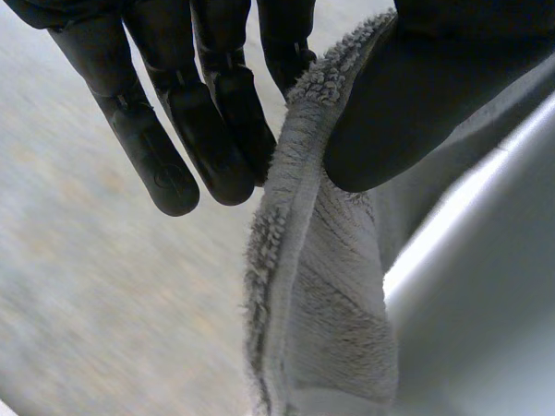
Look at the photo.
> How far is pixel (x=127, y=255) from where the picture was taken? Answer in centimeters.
Approx. 55.1 centimeters.
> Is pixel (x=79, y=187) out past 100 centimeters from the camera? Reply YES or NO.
NO.
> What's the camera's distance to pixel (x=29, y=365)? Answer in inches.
Approx. 20.1 inches.
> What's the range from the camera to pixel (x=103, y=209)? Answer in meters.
Approx. 0.551 meters.
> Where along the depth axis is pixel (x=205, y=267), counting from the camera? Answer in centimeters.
Approx. 57.0 centimeters.
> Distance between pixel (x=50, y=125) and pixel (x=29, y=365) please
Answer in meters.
Approx. 0.356 meters.
